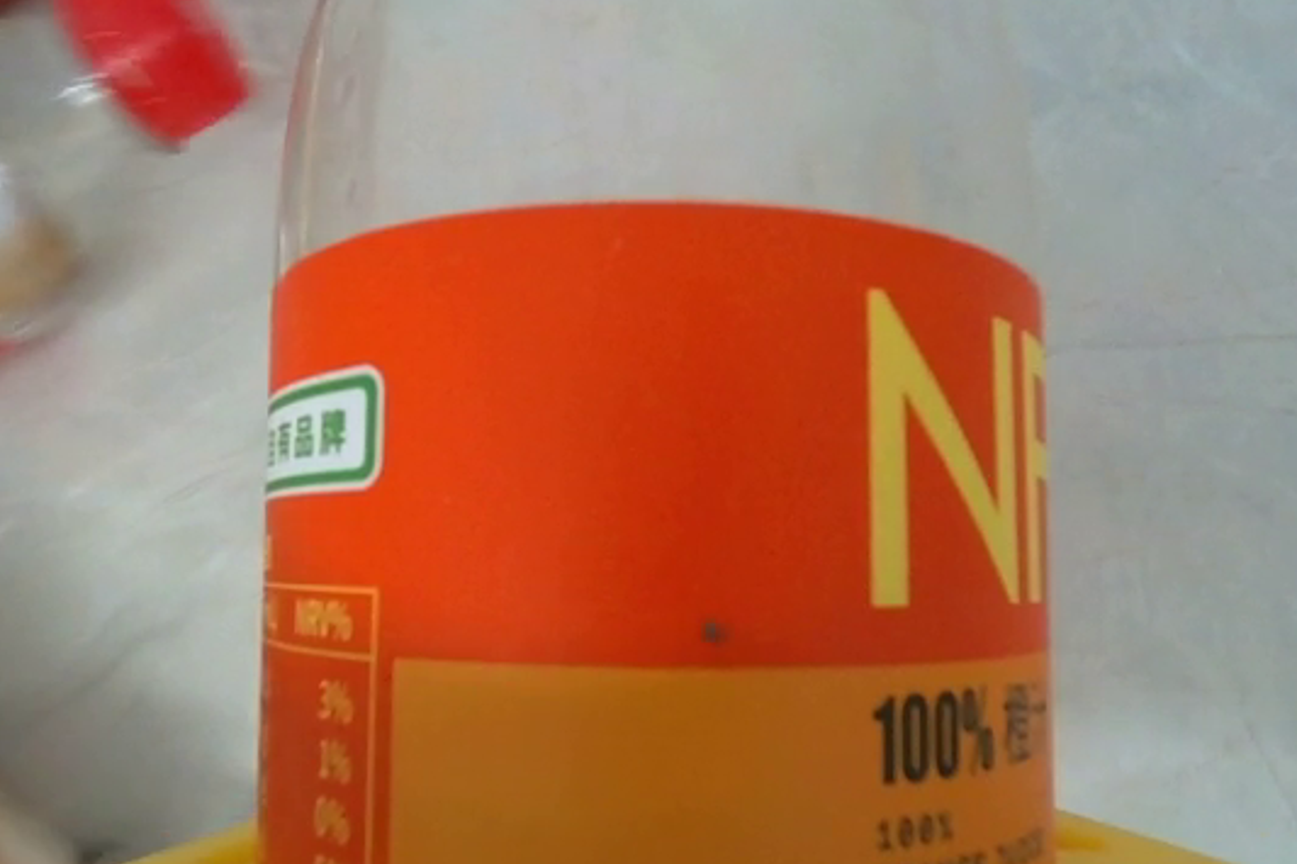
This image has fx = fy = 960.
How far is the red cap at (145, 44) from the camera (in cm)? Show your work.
Real size ≈ 2.1 cm
Edges: (100, 75), (205, 5)
Size in pixels = √((205 − 100)² + (75 − 5)²) = 126 px
Depth = focal length × real size / size in pixels = 960 × 2.1 / 126 = 16.0 cm
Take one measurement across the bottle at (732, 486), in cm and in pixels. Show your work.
Real size ≈ 5.2 cm
Edges: (268, 486), (1045, 486)
Size in pixels = 1045 − 268 = 777 px
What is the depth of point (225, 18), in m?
0.204
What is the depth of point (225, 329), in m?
0.189
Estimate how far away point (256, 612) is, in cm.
17.6
